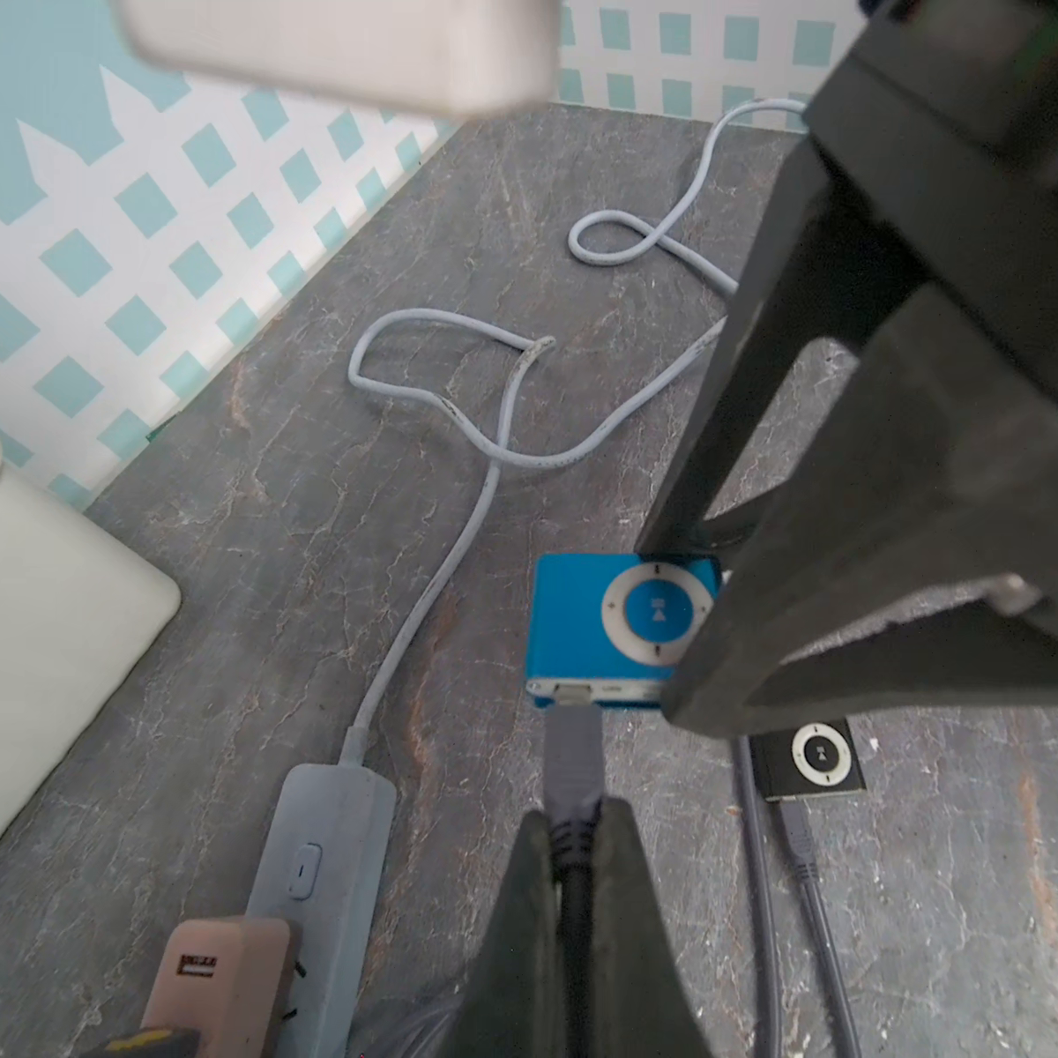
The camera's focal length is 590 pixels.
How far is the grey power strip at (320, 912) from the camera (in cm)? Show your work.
Physical span ~ 4.9 cm
Edges: (249, 898), (370, 922)
Span in the image = sqrt((370 - 249)**2 + (922 - 898)**2) = 123 px
Depth = focal length * physical span / span in the image = 590 * 4.9 / 123 = 23.5 cm
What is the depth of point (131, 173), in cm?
40.4
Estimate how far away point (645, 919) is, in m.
0.071
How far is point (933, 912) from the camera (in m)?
0.223
